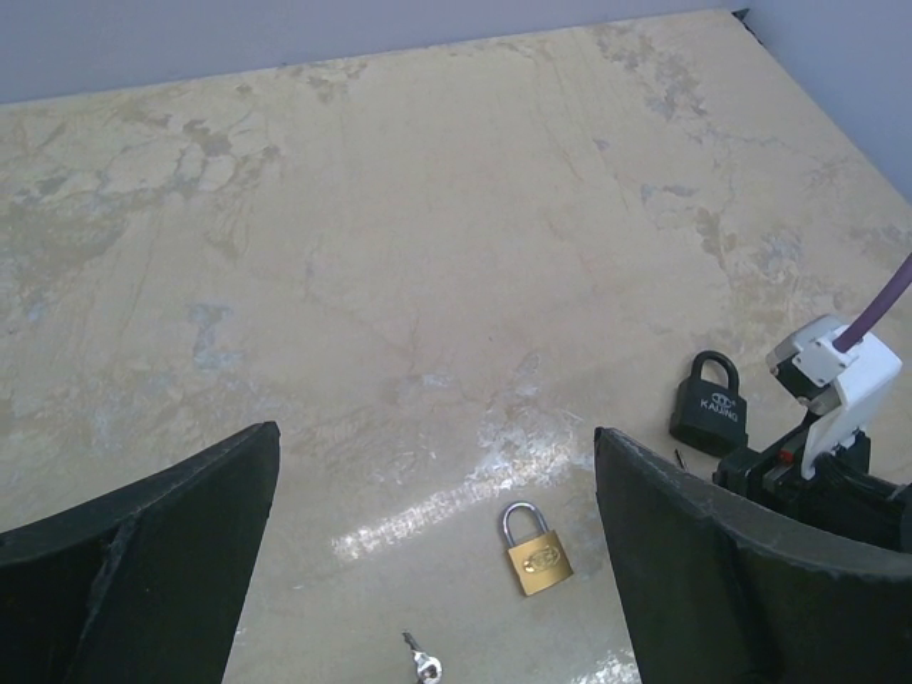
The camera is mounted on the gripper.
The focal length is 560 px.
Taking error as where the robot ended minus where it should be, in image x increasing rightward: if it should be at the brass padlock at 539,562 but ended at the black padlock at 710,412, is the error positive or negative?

positive

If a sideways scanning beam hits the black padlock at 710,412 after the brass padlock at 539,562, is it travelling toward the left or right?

right

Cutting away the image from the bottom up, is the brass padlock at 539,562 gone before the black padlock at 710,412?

yes

